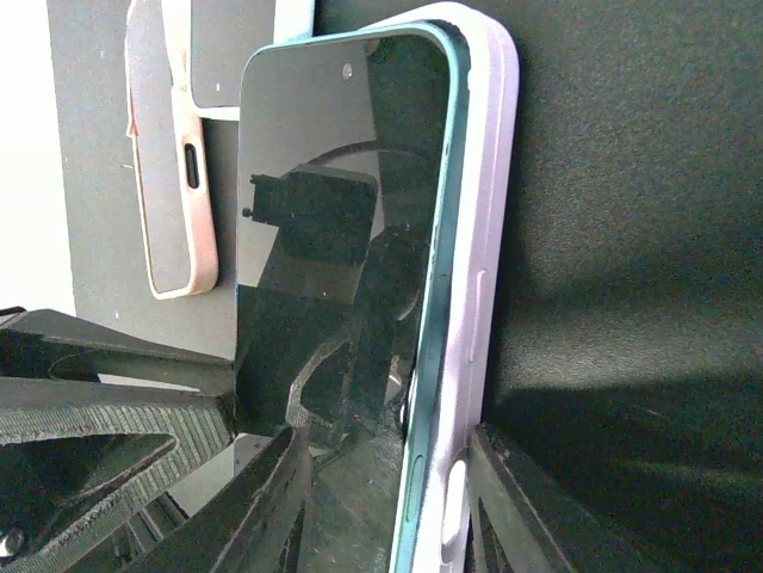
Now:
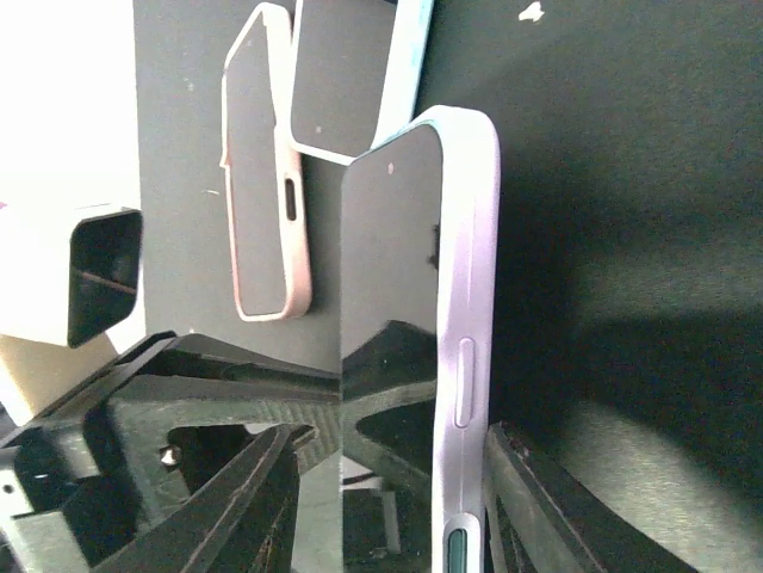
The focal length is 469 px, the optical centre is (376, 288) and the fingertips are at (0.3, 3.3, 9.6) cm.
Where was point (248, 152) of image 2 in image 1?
[150, 117]
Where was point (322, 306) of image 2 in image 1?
[228, 280]
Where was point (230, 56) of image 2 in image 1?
[129, 14]
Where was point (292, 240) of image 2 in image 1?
[195, 210]
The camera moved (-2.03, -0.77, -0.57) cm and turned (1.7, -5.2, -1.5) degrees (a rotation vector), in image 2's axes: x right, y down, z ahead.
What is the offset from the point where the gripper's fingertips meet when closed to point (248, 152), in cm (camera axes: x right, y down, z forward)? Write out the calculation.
In image 1: (150, 117)
Lens distortion: small
With the camera's turn undone = (150, 117) rotated by (-1.7, 5.2, 1.5) degrees = (206, 134)
Disparity in x = 206 - 248 = -42 px
Pixels from centre = 206 - 376 = -170 px
Depth = (focal length · move right - pixels from centre · move ahead) / disparity = (469 · (-2.03) - (-170) · (-0.57)) / (-42) = (-952.07 - 96.9) / (-42) = -1048.97 / (-42) = 25.0 cm
Right of the camera = (x - centre x) · depth / focal length = (248 - 376) · 25.0 / 469 = -6.8 cm
Down from the camera = (y - centre y) · depth / focal length = (152 - 288) · 25.0 / 469 = -7.2 cm
From the fingertips = (right, down, depth) - fingertips = (-6.8, -7.2, 25.0) - (0.3, 3.3, 9.6) = (-7.1, -10.5, 15.4) cm
Between the fingers? no
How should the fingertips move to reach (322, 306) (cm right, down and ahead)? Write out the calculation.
In image 1: (228, 280)
Lens distortion: small
With the camera's turn undone = (228, 280) rotated by (-1.7, 5.2, 1.5) degrees = (274, 291)
Disparity in x = 274 - 322 = -48 px
Pixels from centre = 274 - 376 = -102 px
Depth = (focal length · move right - pixels from centre · move ahead) / disparity = (469 · (-2.03) - (-102) · (-0.57)) / (-48) = (-952.07 - 58.14) / (-48) = -1010.21 / (-48) = 21.0 cm
Right of the camera = (x - centre x) · depth / focal length = (322 - 376) · 21.0 / 469 = -2.4 cm
Down from the camera = (y - centre y) · depth / focal length = (306 - 288) · 21.0 / 469 = 0.8 cm
From the fingertips = (right, down, depth) - fingertips = (-2.4, 0.8, 21.0) - (0.3, 3.3, 9.6) = (-2.7, -2.5, 11.4) cm
Between the fingers? no
